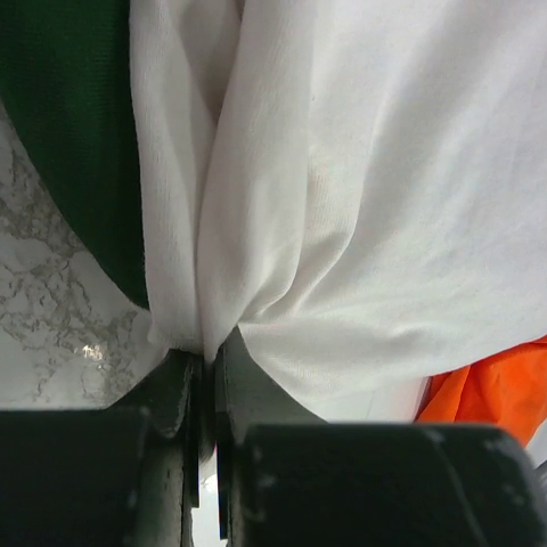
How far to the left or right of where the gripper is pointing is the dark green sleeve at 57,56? left: 32mm
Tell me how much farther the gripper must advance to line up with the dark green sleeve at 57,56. approximately 16mm
